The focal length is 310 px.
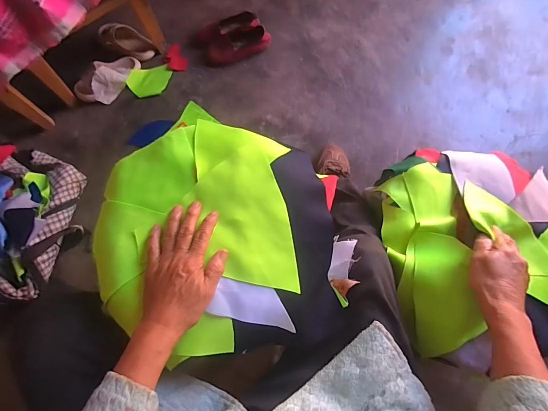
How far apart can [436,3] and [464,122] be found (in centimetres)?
49.9

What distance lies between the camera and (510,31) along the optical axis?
1.10 meters

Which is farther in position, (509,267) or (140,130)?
(140,130)

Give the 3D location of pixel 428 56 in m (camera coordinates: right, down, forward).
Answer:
(0.529, -0.514, 1.094)

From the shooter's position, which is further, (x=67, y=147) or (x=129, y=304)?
(x=67, y=147)

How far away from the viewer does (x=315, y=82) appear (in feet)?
3.39

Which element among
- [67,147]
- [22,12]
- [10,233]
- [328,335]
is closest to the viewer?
[328,335]

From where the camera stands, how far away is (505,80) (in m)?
1.05

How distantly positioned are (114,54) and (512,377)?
1.27 m

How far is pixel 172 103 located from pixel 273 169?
0.73m

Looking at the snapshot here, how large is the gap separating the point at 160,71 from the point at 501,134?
3.662ft

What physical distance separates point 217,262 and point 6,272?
2.467ft

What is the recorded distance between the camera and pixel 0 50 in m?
0.65

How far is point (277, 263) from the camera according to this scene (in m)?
0.42

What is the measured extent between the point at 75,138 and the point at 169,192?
0.75 meters

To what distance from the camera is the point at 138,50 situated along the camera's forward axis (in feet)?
3.48

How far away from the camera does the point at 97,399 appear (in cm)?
31.7

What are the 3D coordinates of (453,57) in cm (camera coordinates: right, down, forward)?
(61.1, -50.5, 108.9)

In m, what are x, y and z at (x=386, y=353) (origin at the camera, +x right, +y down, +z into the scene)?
(0.145, 0.192, 0.422)

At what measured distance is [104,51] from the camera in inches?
39.73

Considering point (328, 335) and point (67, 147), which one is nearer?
point (328, 335)

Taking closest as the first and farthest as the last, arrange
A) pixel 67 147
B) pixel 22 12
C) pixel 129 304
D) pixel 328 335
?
pixel 129 304
pixel 328 335
pixel 22 12
pixel 67 147

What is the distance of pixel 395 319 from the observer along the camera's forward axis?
0.45m
